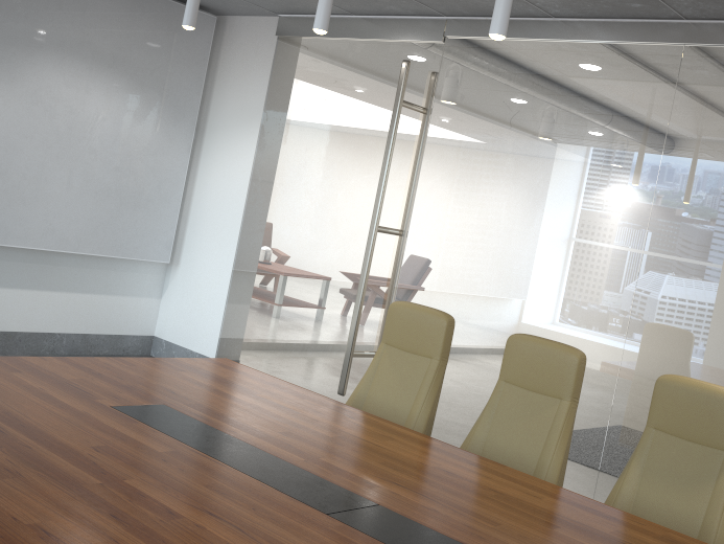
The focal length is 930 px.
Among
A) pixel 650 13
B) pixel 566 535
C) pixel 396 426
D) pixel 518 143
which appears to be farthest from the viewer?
pixel 518 143

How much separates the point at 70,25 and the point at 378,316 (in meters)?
3.64

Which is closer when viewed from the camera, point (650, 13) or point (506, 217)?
point (650, 13)

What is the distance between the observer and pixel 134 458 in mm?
3148

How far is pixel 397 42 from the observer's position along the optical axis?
7.66 meters

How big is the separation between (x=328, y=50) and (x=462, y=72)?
1522mm

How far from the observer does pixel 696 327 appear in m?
5.84

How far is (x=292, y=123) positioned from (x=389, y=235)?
160 cm

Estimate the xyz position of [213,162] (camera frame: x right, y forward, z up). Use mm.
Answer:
(-1460, 9142, 1078)

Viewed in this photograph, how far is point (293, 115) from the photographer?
8.41 metres

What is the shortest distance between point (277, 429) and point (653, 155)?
3497 millimetres

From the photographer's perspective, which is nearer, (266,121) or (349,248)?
(349,248)

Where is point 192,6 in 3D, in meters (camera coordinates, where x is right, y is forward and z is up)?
(-0.90, 4.90, 1.41)

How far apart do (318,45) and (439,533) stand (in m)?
6.05

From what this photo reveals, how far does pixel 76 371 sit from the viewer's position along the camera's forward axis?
4233 millimetres

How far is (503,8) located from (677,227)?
2910 millimetres

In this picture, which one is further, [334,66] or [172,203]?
[172,203]

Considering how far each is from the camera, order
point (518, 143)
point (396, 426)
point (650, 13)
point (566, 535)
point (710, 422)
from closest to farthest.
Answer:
point (566, 535) → point (710, 422) → point (396, 426) → point (650, 13) → point (518, 143)

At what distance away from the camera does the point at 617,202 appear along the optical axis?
246 inches

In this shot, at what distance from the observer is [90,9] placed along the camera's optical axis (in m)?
8.07

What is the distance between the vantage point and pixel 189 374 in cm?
465

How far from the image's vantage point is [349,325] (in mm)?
7763

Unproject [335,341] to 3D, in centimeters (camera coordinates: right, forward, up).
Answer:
(-22, 785, -58)
